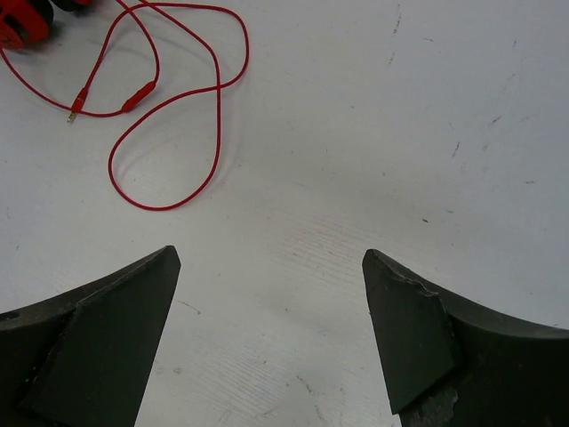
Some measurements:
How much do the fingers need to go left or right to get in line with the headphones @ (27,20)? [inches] 9.6 to the left
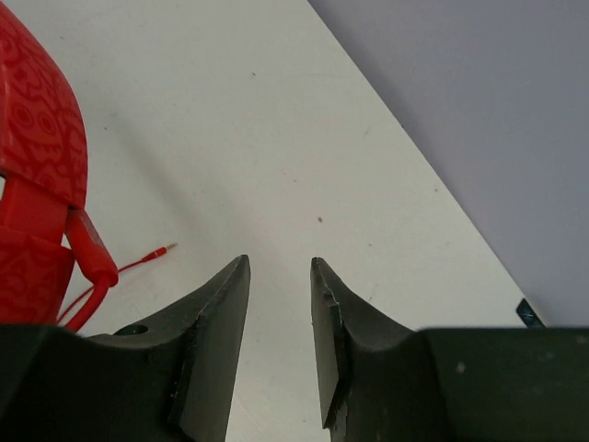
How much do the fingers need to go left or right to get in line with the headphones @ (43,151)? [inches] 2.4 to the left
